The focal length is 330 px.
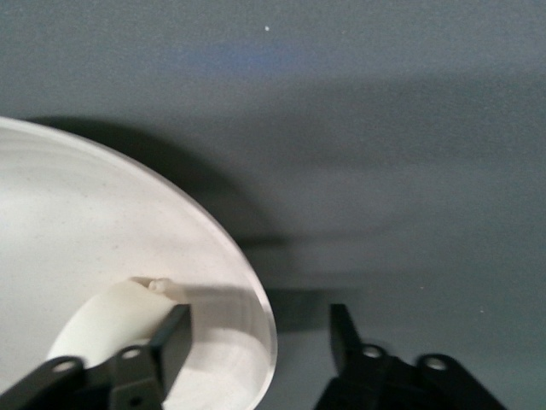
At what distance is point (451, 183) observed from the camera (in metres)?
0.133

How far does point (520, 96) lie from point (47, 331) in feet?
0.766

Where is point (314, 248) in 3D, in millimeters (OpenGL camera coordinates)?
(18, -19, -150)

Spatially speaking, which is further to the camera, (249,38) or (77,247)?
(77,247)

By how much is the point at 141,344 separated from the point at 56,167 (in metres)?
0.074

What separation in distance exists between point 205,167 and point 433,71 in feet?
0.298

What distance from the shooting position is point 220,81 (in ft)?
0.383

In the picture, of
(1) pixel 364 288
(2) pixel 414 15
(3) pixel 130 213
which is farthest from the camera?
(1) pixel 364 288

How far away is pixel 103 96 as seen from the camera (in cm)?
11.9

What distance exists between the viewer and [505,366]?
185 mm

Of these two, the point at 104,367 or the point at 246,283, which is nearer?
the point at 104,367

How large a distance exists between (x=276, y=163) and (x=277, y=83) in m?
0.030

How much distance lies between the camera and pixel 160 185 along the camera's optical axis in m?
0.120

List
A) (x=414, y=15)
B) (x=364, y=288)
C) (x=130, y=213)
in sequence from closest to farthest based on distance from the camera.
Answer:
1. (x=414, y=15)
2. (x=130, y=213)
3. (x=364, y=288)

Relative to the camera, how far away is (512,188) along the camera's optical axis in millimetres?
134

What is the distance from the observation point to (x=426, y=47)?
11.0 cm

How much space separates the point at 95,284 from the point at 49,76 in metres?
0.090

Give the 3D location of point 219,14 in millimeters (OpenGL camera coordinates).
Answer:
(-18, 63, -107)

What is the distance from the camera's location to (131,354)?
111mm

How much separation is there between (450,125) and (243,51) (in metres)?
0.080

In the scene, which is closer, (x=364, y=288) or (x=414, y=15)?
(x=414, y=15)

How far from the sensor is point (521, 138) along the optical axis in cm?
12.4

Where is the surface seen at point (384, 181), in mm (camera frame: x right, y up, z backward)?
(44, 10, -133)
